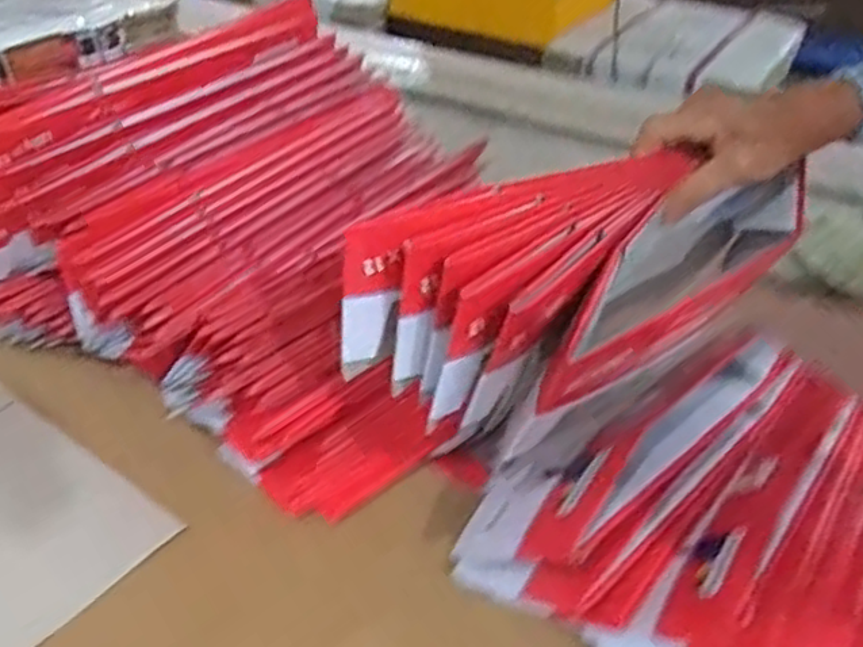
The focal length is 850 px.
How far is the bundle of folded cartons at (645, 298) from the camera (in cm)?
54.8
